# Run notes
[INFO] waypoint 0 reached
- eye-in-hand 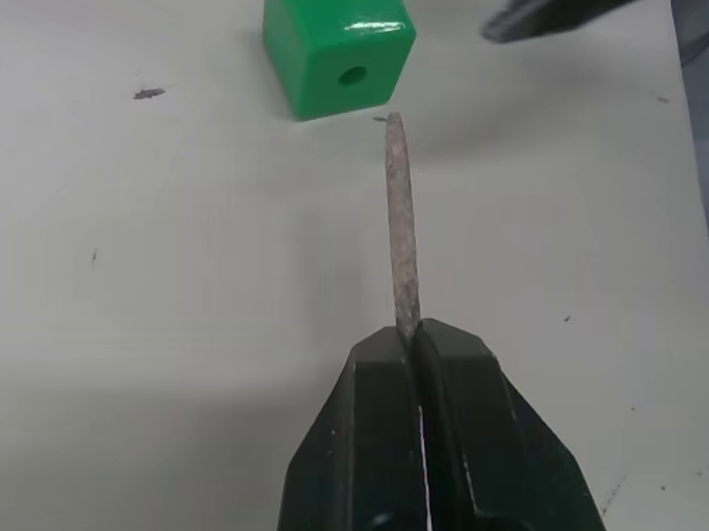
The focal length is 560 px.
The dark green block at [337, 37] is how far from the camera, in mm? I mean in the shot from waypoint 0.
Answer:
124
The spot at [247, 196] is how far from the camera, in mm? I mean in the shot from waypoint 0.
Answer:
134
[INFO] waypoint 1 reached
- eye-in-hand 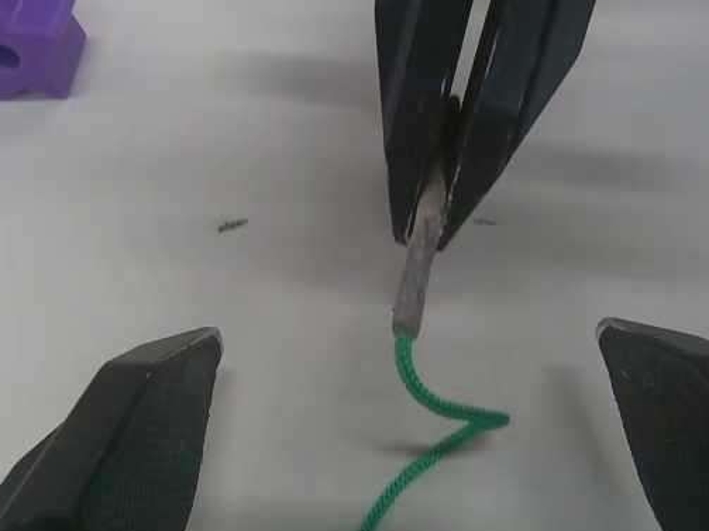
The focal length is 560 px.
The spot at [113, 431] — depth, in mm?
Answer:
62
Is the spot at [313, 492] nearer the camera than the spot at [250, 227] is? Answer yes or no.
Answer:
yes
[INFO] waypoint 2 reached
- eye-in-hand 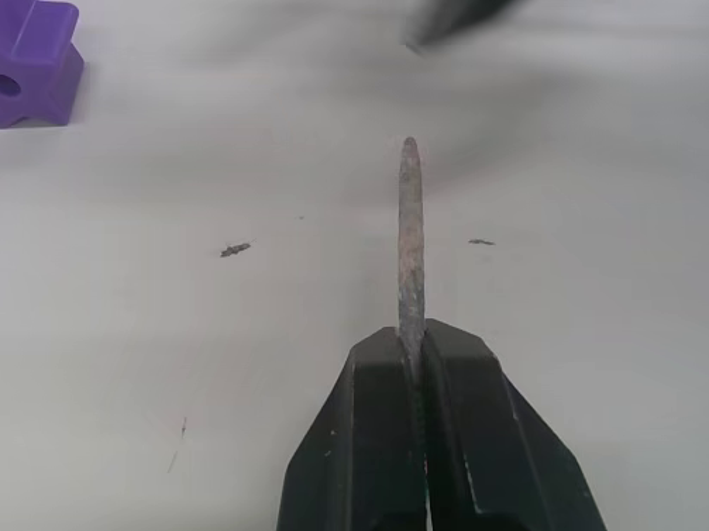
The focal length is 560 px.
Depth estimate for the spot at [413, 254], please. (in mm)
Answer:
107
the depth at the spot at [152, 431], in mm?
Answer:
110
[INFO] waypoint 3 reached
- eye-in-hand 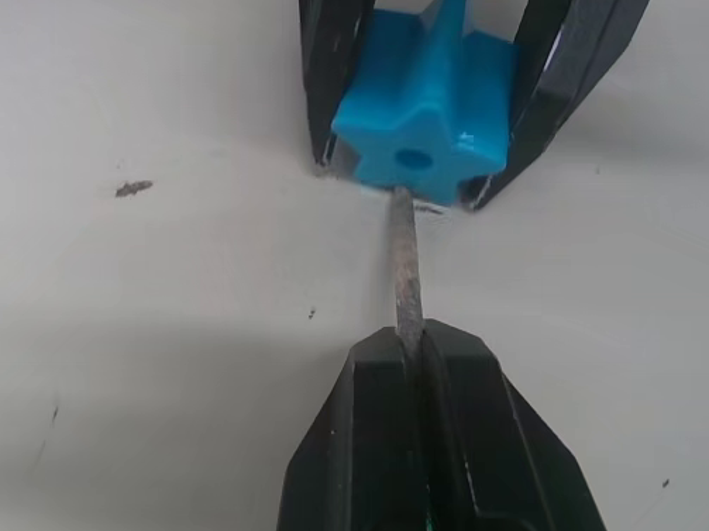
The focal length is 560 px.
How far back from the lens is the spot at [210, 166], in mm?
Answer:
118
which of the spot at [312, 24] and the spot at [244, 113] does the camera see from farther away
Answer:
spot at [244, 113]
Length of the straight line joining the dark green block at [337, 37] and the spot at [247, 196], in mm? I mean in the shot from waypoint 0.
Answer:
41
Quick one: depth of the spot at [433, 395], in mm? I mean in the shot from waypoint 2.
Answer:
73
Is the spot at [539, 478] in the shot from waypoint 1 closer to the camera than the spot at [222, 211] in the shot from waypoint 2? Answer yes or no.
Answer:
yes
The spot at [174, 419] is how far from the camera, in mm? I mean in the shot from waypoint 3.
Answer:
98
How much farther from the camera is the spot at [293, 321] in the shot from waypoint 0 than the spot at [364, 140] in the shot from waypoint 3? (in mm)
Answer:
23
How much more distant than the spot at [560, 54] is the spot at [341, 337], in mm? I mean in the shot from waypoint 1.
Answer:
26
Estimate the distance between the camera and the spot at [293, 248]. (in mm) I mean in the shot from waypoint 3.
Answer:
112
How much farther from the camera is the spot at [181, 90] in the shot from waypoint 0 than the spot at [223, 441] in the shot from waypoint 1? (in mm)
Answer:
38
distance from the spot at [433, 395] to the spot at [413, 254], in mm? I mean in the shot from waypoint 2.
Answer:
39
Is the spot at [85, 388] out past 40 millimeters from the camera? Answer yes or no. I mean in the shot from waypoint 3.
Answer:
yes
